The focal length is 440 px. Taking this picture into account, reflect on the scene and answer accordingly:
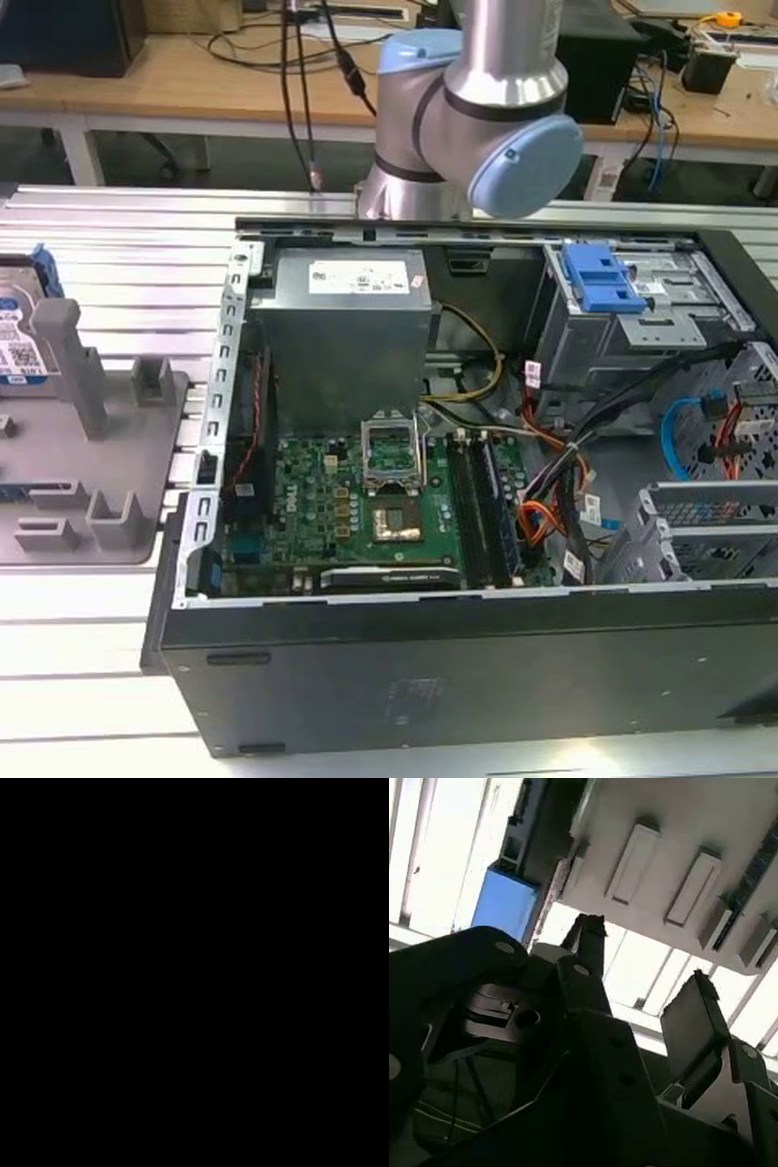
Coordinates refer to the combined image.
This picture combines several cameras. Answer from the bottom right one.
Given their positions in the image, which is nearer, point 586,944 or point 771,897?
point 586,944

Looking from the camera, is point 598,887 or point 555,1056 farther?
point 598,887

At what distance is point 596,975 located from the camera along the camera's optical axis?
11.5cm

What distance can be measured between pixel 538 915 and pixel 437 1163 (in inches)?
4.86

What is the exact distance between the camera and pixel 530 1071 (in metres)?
0.104

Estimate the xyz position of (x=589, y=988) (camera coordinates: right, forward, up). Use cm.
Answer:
(0.2, 10.7, -0.4)

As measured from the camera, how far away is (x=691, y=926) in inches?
12.86

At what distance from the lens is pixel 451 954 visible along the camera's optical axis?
0.097 meters

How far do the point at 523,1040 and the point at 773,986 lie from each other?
0.995ft

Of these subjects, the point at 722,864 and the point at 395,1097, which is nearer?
the point at 395,1097

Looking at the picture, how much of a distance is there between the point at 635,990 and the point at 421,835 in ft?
0.653

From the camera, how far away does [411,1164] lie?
0.064 m

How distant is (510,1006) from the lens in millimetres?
107

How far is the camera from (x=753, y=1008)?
369 millimetres

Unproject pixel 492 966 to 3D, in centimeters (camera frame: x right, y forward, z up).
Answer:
(-2.0, 9.9, 0.1)

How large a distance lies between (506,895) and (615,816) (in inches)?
6.08

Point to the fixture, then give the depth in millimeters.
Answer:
(703, 797), 287 millimeters

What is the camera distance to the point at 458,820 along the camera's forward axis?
0.316m
